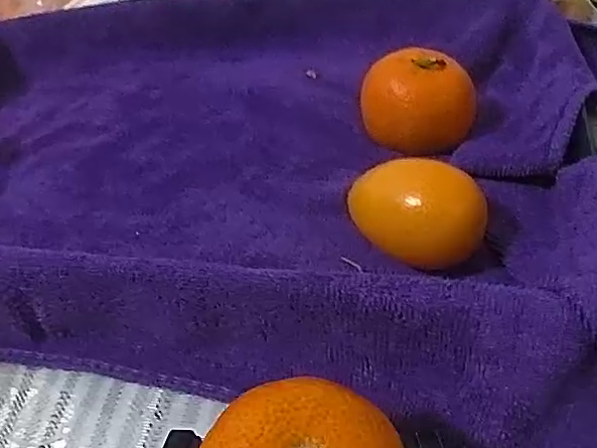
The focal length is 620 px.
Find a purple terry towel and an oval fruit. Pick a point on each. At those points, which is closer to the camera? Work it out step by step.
Purple terry towel: at (153, 220), depth ≈ 21.6 cm
Oval fruit: at (422, 211), depth ≈ 16.7 cm
Depths: 16.7 < 21.6
Answer: oval fruit
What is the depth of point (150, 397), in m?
0.166
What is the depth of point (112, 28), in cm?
31.4
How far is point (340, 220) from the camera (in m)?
0.199
